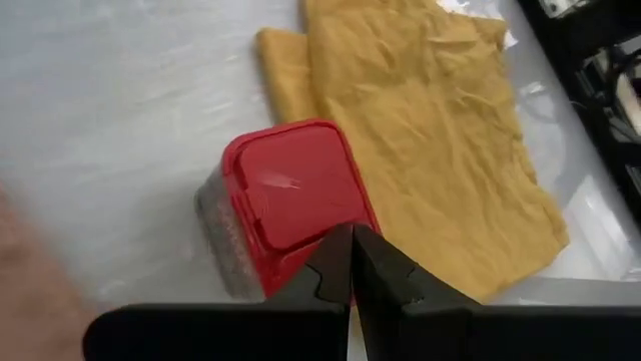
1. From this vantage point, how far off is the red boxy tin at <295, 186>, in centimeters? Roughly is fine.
10 centimeters.
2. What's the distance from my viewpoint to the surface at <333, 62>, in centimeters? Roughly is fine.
20 centimeters.
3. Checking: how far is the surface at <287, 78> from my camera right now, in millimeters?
191 millimeters.
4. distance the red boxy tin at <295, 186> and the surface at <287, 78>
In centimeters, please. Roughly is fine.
11 centimeters.
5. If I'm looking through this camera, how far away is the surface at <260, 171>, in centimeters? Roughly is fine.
10 centimeters.
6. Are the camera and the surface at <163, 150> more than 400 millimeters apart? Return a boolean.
False
